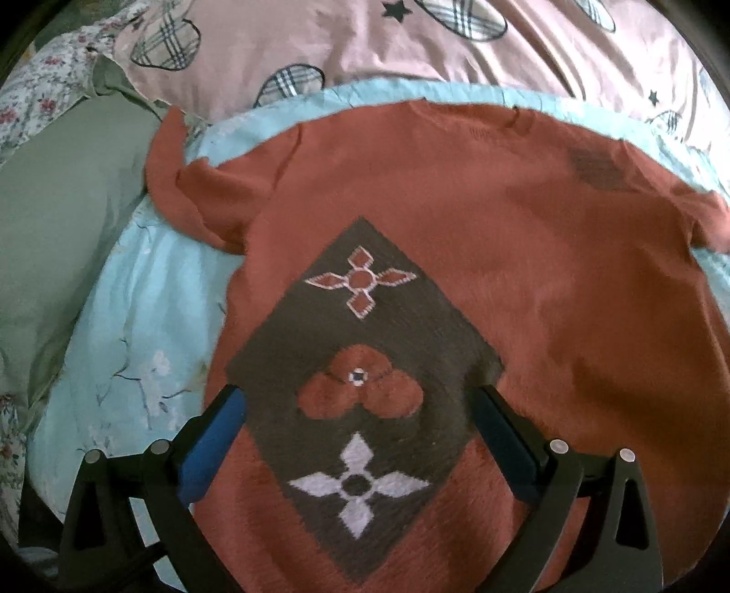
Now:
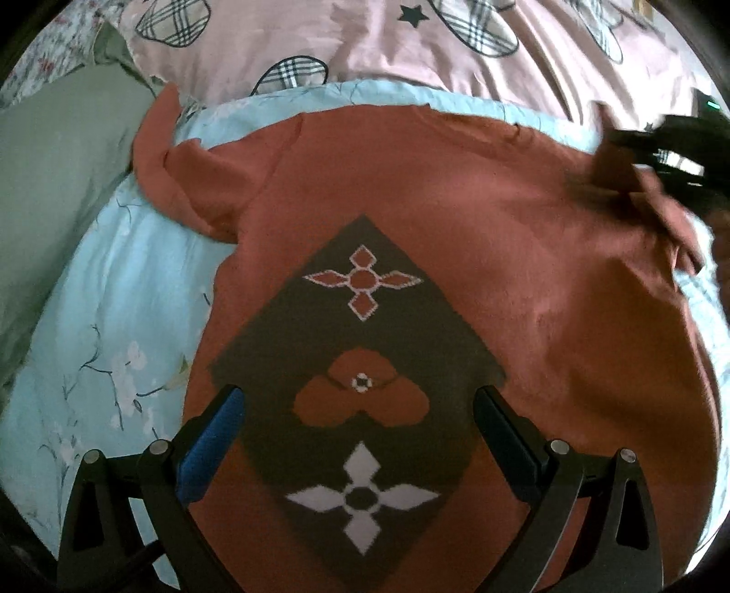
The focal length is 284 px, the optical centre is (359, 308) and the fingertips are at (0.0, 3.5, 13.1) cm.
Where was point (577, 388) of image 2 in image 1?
[580, 377]
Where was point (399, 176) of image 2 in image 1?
[397, 174]
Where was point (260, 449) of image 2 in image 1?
[266, 440]
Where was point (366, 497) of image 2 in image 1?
[360, 484]
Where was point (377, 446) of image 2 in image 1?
[372, 436]
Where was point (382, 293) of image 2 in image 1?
[378, 291]
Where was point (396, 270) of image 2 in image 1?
[392, 267]
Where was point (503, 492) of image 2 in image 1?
[497, 482]
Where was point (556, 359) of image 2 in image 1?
[558, 348]
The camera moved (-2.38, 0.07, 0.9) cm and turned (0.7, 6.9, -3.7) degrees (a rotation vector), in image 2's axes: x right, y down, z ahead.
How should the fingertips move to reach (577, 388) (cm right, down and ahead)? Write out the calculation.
In image 1: (580, 377)
Lens distortion: too large to triangulate
Depth by eye ≈ 14.6 cm
Right of the camera ≈ 15.0 cm
Down from the camera ≈ 5.5 cm
From the fingertips = (right, down, depth) - fingertips = (15.0, 5.5, 14.6) - (0.0, 3.5, 13.1) = (15.0, 2.0, 1.5) cm
Is that point where the fingertips would close? no
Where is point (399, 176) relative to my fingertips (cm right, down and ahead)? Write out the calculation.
In image 1: (397, 174)
Lens distortion: small
With the camera's turn undone = (397, 174) rotated by (-0.7, -6.9, 3.7) degrees = (371, 181)
Parallax in x = 371 - 399 = -28 px
Pixels from centre = 371 - 359 = 12 px
Depth = (focal length · move right - pixels from centre · move ahead) / parallax = (284 · (-2.38) - 12 · 0.9) / (-28) = (-675.92 - 10.8) / (-28) = -686.72 / (-28) = 24.5 cm
Right of the camera ≈ 3.8 cm
Down from the camera ≈ -12.4 cm
From the fingertips = (right, down, depth) - fingertips = (3.8, -12.4, 24.5) - (0.0, 3.5, 13.1) = (3.8, -15.9, 11.4) cm
Is that point where the fingertips would close? no
